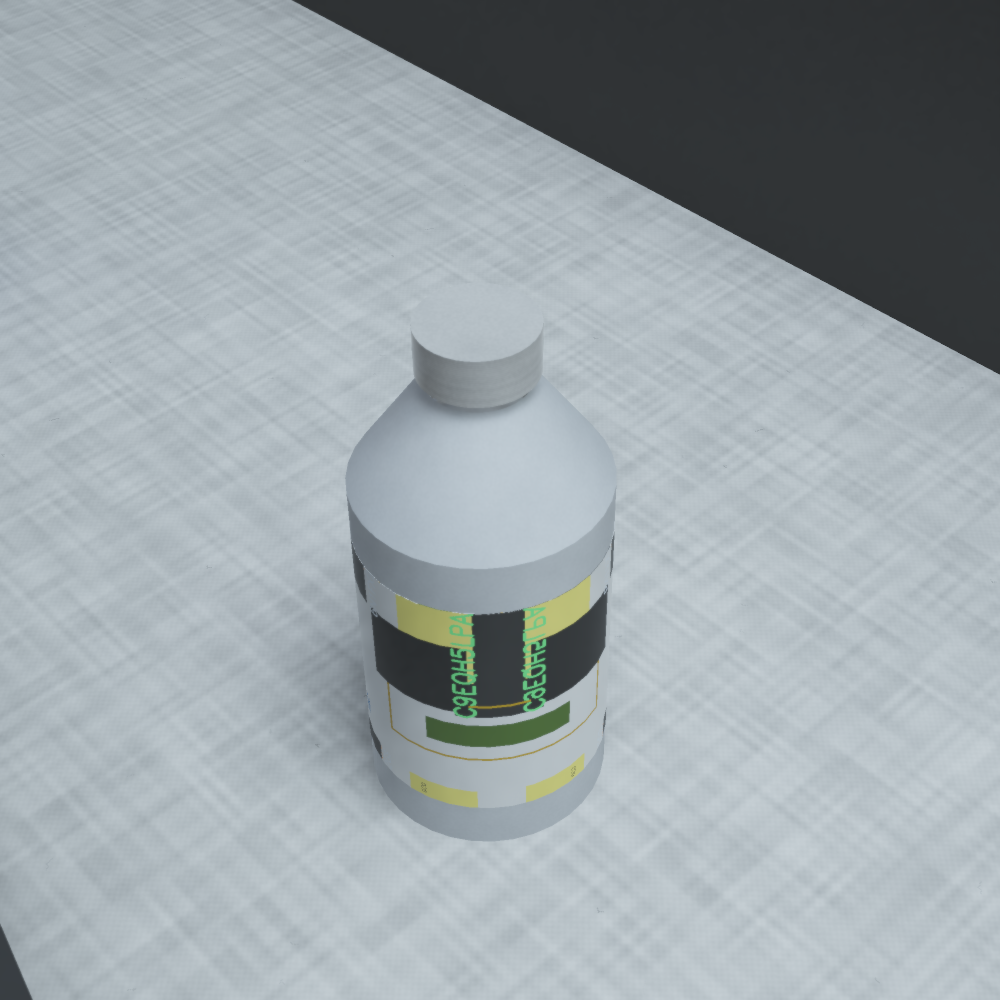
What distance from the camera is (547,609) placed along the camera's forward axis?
39.1cm

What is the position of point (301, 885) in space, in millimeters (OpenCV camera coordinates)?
(-53, 102, 437)

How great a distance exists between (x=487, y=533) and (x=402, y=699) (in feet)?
0.212

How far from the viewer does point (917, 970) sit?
1.364 feet

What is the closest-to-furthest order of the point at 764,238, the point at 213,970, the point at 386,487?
1. the point at 386,487
2. the point at 213,970
3. the point at 764,238

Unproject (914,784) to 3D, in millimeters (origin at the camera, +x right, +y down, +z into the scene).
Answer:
(116, 79, 459)

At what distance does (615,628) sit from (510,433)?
5.75 inches

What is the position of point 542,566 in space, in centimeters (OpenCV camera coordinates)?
(1.0, 1.5, 38.0)

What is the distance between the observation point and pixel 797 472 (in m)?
0.556

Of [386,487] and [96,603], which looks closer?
[386,487]

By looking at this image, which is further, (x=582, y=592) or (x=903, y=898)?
(x=903, y=898)

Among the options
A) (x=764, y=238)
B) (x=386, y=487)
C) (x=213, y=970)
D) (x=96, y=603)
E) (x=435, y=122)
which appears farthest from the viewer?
(x=435, y=122)

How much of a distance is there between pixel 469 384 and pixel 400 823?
0.479 ft

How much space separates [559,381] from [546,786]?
19.8cm

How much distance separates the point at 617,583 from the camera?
20.40 inches

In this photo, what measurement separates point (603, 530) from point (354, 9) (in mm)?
473

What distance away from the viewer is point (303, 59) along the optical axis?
2.550ft

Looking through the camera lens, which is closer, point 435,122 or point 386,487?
point 386,487

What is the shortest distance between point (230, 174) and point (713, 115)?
208mm

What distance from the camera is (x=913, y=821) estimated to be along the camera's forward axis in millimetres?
449

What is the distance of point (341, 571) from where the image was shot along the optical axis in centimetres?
52.4

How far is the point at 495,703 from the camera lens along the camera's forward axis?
0.408 metres

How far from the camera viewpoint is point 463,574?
377 mm
